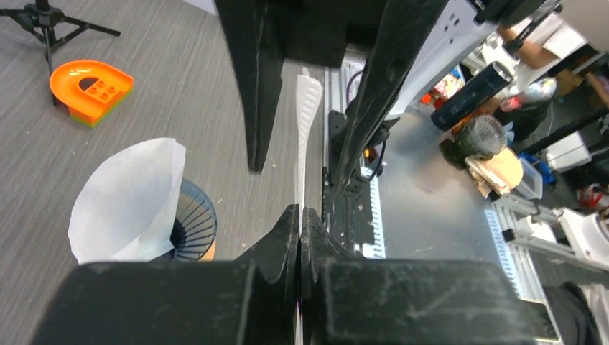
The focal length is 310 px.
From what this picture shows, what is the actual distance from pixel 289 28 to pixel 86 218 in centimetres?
20.0

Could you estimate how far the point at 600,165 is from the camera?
116.15 inches

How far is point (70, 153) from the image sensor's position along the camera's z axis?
0.41 meters

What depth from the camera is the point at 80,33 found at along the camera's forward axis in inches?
20.12

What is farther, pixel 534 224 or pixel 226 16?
pixel 534 224

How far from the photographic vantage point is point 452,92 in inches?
35.75

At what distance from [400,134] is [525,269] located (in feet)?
1.44

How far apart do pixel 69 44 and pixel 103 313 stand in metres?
0.62

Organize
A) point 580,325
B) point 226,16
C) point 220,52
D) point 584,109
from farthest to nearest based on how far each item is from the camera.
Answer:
point 584,109, point 580,325, point 220,52, point 226,16

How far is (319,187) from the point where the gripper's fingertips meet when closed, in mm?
432

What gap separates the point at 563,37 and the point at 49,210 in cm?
169.5

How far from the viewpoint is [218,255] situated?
0.43m

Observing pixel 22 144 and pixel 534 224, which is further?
pixel 534 224

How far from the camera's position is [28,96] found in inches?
16.66

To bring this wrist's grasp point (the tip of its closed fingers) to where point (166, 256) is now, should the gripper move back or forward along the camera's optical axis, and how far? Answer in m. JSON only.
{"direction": "forward", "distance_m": 0.161}

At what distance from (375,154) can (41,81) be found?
593mm

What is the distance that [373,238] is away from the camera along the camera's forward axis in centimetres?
57.1

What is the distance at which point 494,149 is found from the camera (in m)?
0.75

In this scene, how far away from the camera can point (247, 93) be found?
6.20 inches

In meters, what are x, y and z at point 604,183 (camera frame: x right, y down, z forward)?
(2.916, 0.089, 2.985)

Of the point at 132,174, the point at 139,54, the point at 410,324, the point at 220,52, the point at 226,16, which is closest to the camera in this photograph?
the point at 410,324

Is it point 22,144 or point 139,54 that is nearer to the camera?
point 22,144

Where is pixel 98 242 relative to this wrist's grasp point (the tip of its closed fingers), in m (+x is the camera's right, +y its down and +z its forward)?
(-0.152, 0.033, 0.081)

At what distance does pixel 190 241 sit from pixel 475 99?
2.526ft

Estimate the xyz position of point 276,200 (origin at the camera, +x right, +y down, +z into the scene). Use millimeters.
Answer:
(-46, 43, 523)

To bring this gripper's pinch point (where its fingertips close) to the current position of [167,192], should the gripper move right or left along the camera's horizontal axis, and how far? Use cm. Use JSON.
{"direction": "left", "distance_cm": 12.3}

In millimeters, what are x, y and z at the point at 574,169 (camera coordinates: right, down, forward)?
(2740, -52, 3106)
